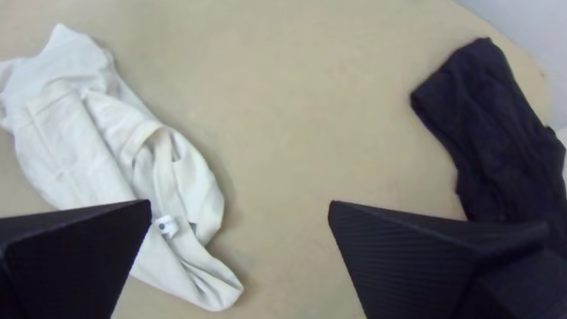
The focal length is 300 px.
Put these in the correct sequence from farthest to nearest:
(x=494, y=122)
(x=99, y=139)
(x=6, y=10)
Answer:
1. (x=6, y=10)
2. (x=494, y=122)
3. (x=99, y=139)

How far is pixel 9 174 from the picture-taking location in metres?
0.279

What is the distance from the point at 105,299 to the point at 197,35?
0.332 metres

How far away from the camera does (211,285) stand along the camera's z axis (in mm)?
257

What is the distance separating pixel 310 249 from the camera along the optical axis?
0.285 metres

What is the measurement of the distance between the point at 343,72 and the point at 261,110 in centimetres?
10.7

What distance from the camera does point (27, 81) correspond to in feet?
0.805

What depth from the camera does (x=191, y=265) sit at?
26.8 cm

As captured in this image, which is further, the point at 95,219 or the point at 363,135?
the point at 363,135

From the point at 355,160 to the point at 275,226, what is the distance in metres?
0.107

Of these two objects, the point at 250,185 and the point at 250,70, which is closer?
the point at 250,185

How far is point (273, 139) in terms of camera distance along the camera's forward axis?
0.307 meters

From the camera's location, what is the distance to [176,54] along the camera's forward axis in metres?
0.324

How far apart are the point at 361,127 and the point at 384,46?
0.116 m

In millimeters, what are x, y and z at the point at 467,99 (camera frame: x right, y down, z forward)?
(210, -60, 279)

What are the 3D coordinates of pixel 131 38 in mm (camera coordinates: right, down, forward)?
(-197, -159, 327)

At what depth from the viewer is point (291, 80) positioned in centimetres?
32.2

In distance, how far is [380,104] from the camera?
321 millimetres

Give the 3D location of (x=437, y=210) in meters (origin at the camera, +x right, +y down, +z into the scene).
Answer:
(0.174, 0.060, 0.298)

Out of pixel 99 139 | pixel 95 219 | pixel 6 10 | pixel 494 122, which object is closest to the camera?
pixel 95 219

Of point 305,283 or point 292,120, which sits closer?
point 305,283

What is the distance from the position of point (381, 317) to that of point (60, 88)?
0.346m

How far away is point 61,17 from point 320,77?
0.420m
